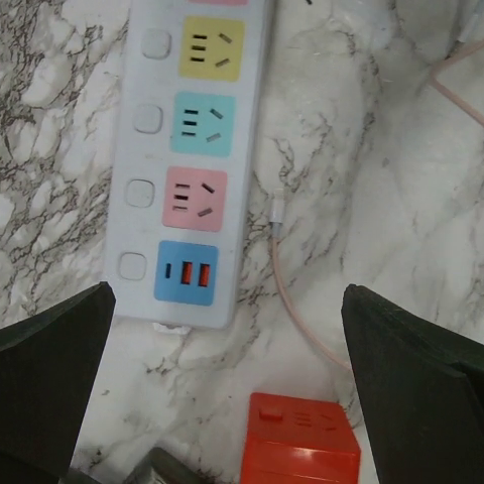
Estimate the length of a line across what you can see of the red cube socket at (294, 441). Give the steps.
Physical size ≈ 5.7 cm
Edges: (247, 438), (359, 447)
Size in the image = √((359 − 247)² + (447 − 438)²) = 112 px
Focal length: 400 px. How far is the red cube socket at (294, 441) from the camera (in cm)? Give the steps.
Distance = focal length × physical size / size in the image = 400 × 5.7 / 112 = 20.4 cm
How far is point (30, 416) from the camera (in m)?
0.092
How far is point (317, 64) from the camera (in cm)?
24.5
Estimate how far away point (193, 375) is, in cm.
25.6
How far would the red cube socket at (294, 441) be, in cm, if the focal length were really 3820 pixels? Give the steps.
Distance = focal length × physical size / size in the image = 3820 × 5.7 / 112 = 194.4 cm
